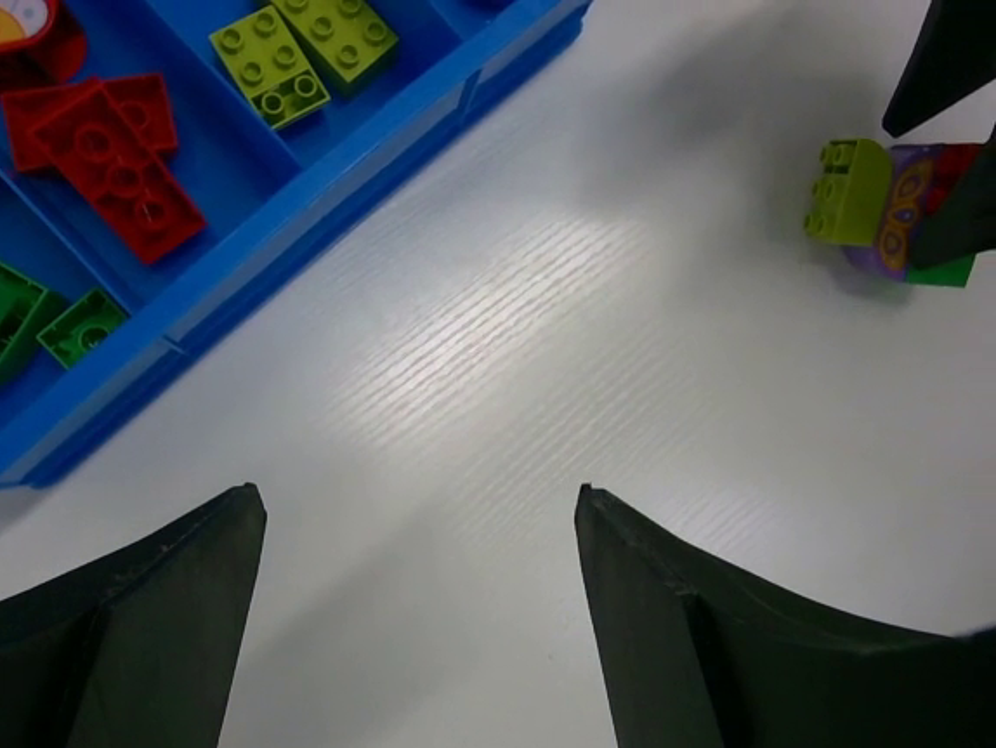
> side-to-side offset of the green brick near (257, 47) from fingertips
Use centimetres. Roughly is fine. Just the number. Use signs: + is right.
-7
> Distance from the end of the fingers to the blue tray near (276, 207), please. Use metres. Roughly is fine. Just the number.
0.13
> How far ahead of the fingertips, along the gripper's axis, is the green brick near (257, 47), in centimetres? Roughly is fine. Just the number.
23
